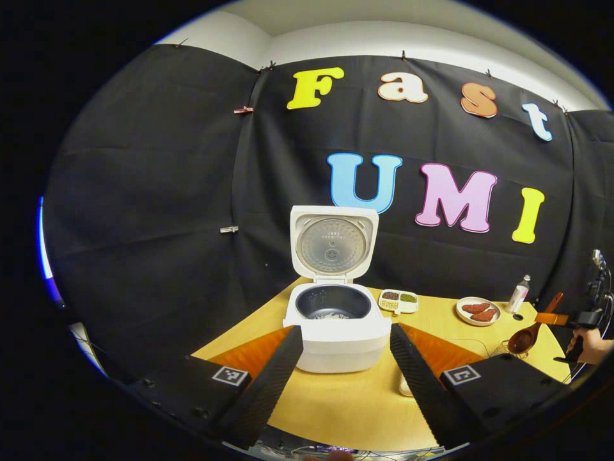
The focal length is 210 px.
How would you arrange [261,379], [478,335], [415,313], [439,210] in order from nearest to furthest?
[261,379] → [478,335] → [415,313] → [439,210]

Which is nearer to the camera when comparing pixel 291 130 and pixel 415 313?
pixel 415 313

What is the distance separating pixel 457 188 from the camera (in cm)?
66.7

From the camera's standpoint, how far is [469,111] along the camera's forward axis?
0.543 metres

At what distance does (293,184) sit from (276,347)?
0.918m

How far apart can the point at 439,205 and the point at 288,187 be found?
0.700 meters

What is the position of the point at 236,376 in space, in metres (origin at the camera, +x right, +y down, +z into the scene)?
(-0.036, 0.073, 0.066)

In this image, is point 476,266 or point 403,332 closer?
point 403,332

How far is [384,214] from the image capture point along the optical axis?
830 millimetres

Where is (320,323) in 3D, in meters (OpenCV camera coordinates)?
(0.020, 0.215, 0.380)

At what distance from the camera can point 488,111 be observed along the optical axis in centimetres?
49.3

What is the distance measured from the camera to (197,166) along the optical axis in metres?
0.814

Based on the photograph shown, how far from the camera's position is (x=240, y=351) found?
10.0cm

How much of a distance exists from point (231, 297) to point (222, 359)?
1094mm

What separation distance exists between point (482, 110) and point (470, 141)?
226 mm

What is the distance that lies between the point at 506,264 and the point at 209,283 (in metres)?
1.462

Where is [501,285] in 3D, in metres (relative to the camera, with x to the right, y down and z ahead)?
(0.910, 0.304, 0.604)

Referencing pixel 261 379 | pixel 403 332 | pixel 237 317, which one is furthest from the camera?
pixel 237 317

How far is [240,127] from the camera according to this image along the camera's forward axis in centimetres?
95.9

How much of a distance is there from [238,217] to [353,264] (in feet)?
2.313

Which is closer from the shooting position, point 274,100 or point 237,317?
point 274,100

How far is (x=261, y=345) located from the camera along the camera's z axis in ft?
0.360

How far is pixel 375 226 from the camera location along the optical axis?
21.09 inches
